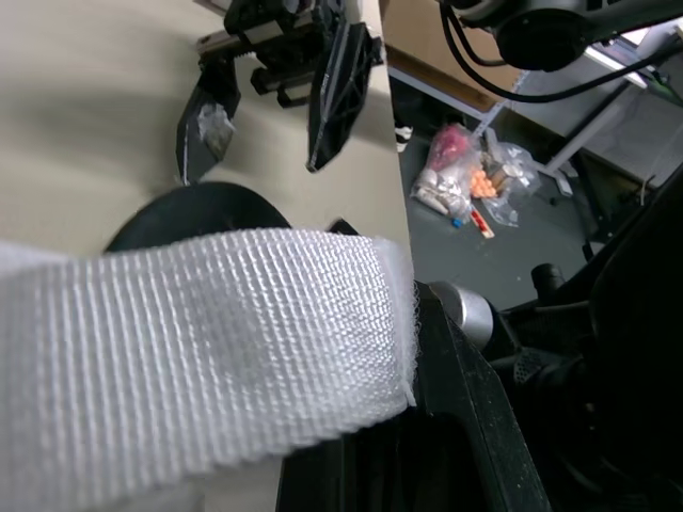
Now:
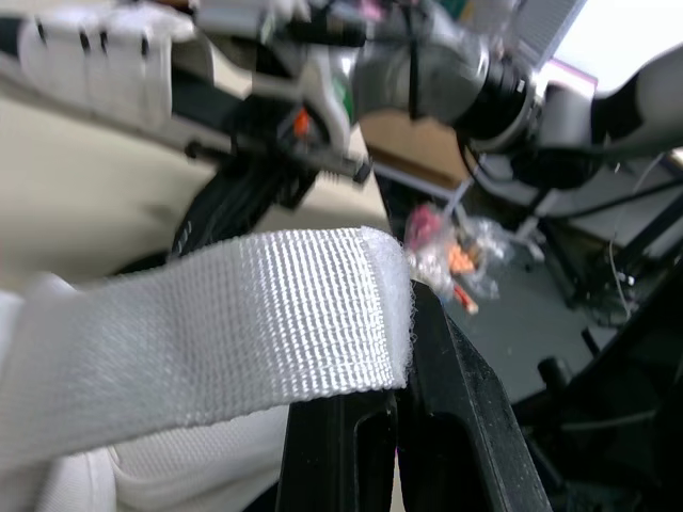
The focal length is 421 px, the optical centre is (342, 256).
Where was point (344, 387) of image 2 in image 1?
on the gripper
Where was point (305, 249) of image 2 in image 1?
moved
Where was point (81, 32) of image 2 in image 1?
out of view
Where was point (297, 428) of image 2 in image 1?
on the gripper
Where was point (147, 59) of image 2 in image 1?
out of view
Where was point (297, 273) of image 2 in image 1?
moved
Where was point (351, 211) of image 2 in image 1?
hidden
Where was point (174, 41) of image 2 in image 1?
out of view
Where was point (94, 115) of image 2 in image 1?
out of view
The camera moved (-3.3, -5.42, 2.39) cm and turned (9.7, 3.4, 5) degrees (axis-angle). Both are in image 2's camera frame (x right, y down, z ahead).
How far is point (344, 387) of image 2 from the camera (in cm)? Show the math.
In image 1: it moves with the camera, so can't triangulate
Depth by eye ≈ 5.5 cm
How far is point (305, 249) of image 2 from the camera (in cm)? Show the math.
In image 1: it moved, so can't triangulate
Depth by eye ≈ 6.0 cm
